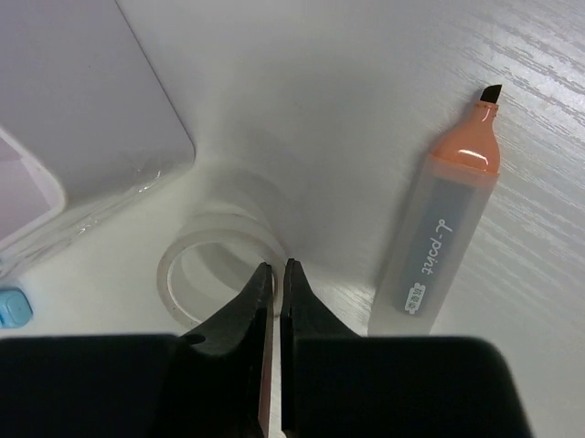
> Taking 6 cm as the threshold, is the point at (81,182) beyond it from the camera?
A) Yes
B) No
A
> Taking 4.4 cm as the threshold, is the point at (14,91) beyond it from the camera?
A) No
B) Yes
B
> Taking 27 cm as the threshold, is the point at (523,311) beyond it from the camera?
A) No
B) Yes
A
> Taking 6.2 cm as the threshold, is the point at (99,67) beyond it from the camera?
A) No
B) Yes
B
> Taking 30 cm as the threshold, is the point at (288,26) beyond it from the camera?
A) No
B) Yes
A
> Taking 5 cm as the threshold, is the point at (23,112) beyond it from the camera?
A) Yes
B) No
A
